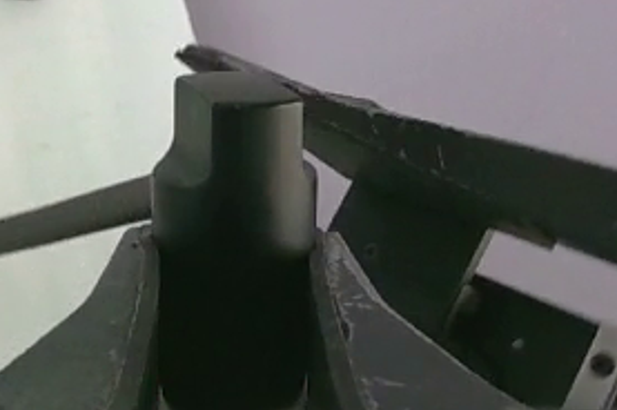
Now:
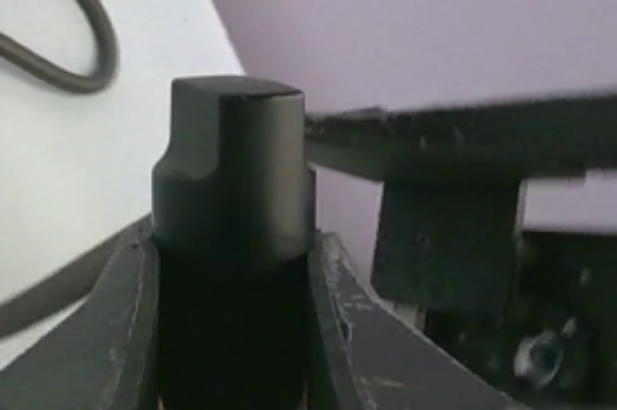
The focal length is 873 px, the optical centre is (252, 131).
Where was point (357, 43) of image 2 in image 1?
out of view
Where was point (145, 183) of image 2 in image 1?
[72, 99]
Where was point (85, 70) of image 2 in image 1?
out of view
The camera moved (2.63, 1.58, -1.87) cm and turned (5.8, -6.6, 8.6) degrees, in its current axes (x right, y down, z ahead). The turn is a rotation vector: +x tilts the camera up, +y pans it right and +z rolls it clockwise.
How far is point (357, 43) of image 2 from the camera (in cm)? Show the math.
In image 1: out of view, so can't triangulate
Depth: about 87.2 cm
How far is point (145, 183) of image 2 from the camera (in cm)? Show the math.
In image 1: (72, 99)
Lens distortion: small
Without the rotation = (72, 99) rotated by (-5.8, 6.6, -8.6) degrees = (178, 206)
Parallax in x = 178 - 145 = 33 px
Pixels from centre = 178 - 252 = -74 px
Depth = (focal length * move right - pixels from centre * move ahead) / parallax = (873 * 2.63 - (-74) * (-1.87)) / 33 = (2295.99 - 138.38) / 33 = 2157.61 / 33 = 65.4 cm
